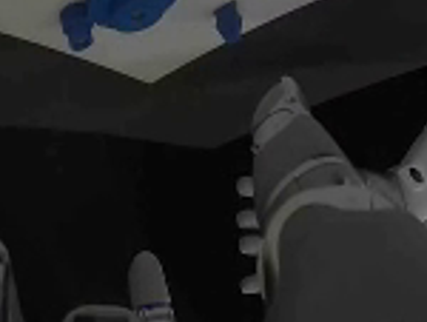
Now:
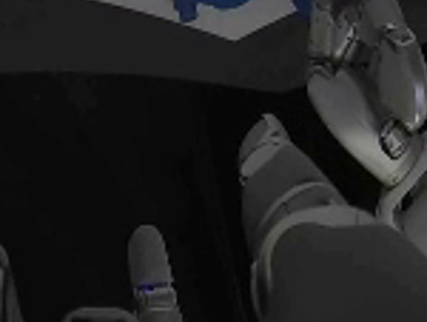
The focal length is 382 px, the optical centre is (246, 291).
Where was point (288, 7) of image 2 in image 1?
[212, 37]
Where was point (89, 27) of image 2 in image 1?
out of view
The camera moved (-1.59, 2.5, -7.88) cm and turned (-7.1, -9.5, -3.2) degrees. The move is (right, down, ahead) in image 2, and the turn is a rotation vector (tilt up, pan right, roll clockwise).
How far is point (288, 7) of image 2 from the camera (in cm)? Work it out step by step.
In image 1: (212, 37)
Lens distortion: too large to triangulate
Depth: about 37.9 cm
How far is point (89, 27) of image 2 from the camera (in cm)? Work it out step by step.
In image 1: out of view, so can't triangulate
Depth: about 29.2 cm
